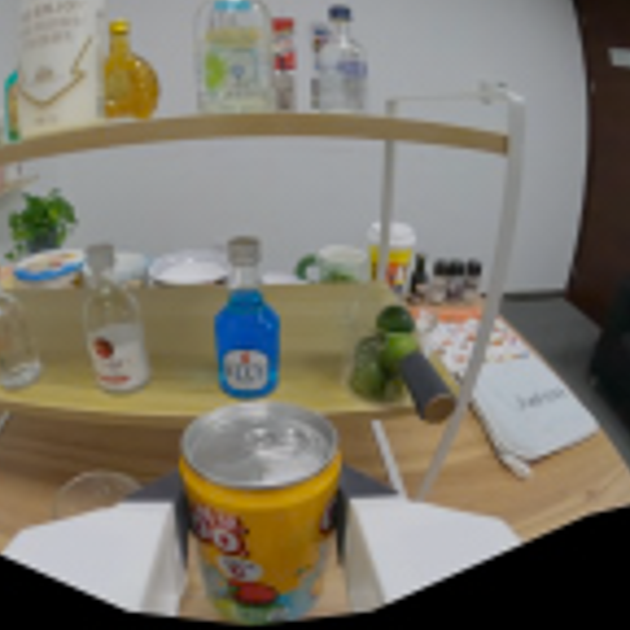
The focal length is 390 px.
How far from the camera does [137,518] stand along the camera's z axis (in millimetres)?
81

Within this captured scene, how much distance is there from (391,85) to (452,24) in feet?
2.029

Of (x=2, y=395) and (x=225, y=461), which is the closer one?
(x=225, y=461)

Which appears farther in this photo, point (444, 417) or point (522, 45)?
point (522, 45)

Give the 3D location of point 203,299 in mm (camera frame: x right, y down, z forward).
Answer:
(-108, -14, 361)

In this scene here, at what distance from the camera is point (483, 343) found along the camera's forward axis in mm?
222

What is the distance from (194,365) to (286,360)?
6.7cm

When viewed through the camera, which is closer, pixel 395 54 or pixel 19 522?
pixel 19 522

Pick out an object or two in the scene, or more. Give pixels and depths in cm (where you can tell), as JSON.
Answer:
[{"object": "yellow can", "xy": [260, 527], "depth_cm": 9.1}, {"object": "empty glass", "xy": [94, 496]}]

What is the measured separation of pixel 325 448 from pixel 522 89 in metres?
2.634

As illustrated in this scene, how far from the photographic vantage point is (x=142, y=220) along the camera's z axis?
187.4 cm

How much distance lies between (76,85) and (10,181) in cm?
151.0

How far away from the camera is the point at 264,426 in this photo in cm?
11.4

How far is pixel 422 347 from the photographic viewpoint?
0.739ft

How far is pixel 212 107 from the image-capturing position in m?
0.152

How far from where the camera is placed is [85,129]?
133 mm

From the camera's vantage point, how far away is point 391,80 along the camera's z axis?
174.0 centimetres

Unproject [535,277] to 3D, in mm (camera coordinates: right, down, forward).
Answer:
(1673, -233, 2502)
